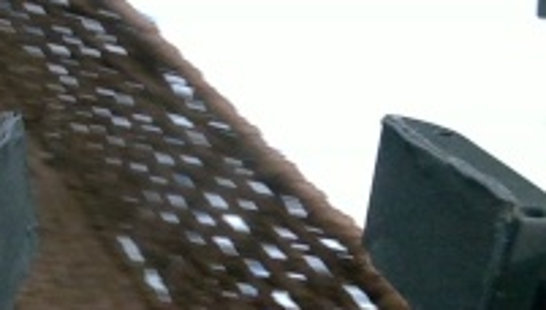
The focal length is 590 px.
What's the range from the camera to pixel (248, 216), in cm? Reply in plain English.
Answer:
I'd say 19 centimeters.
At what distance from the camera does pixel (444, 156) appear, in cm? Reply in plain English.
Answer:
About 10 centimeters from the camera.
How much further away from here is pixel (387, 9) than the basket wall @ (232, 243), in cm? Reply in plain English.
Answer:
30 centimeters.
